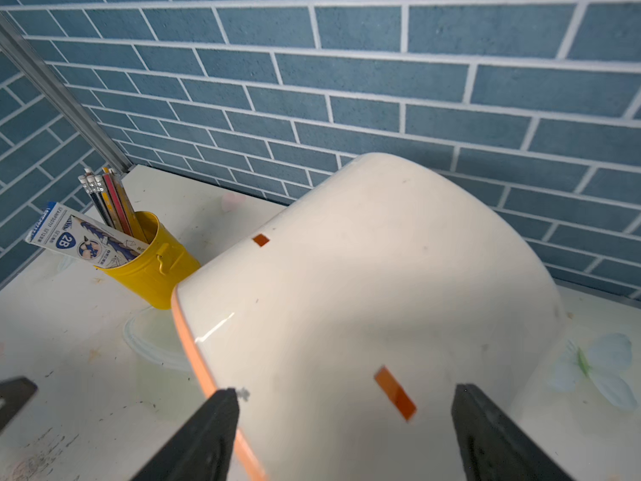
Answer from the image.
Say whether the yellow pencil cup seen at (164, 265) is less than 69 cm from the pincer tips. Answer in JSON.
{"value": true}
